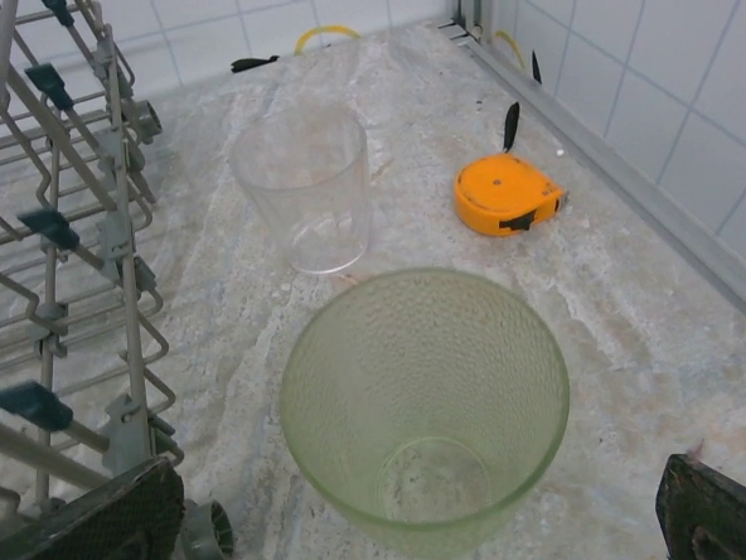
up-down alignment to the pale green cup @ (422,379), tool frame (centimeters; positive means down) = 4.2
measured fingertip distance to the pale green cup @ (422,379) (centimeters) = 10.6
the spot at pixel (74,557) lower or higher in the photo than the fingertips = lower
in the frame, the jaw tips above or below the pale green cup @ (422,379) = below
